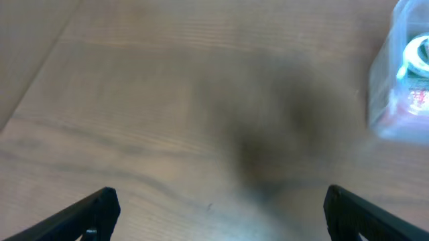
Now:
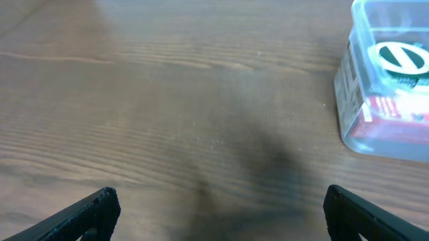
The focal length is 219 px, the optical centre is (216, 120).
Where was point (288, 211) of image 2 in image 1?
[315, 180]
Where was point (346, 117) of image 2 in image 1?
[374, 108]
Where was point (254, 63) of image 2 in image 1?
[295, 46]
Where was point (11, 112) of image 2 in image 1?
[96, 93]
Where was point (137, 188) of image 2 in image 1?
[199, 157]
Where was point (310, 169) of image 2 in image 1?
[337, 149]
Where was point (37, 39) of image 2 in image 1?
[98, 21]
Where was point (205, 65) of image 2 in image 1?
[249, 49]
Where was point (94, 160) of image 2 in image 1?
[165, 134]
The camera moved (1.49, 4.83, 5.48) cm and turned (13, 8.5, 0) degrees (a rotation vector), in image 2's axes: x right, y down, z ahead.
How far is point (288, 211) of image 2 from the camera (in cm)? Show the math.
Same point in image 1: (315, 180)
Lens distortion: small
With the camera's turn undone = (315, 180) rotated by (-13, -8.5, 0) degrees = (285, 233)
Parallax in y = 233 − 211 = 22 px
Pixels from centre = 233 − 120 = 113 px
Depth = (focal length × move down − pixels from centre × move ahead) ÷ parallax = (219 × 4.83 − 113 × 5.48) ÷ 22 = (1057.77 − 619.24) ÷ 22 = 438.53 ÷ 22 = 19.9 cm
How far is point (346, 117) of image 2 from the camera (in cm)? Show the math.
Same point in image 1: (374, 108)
Lens distortion: small
With the camera's turn undone = (374, 108) rotated by (-13, -8.5, 0) degrees = (331, 157)
Parallax in y = 157 − 117 = 40 px
Pixels from centre = 157 − 120 = 37 px
Depth = (focal length × move down − pixels from centre × move ahead) ÷ parallax = (219 × 4.83 − 37 × 5.48) ÷ 40 = (1057.77 − 202.76) ÷ 40 = 855.01 ÷ 40 = 21.4 cm
